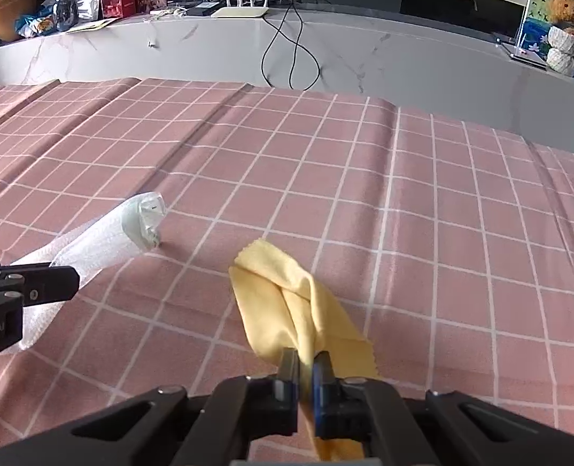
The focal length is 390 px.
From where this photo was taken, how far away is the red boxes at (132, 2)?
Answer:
153.1 cm
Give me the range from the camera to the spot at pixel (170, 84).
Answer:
49.2 cm
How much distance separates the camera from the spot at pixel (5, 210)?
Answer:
29.7 cm
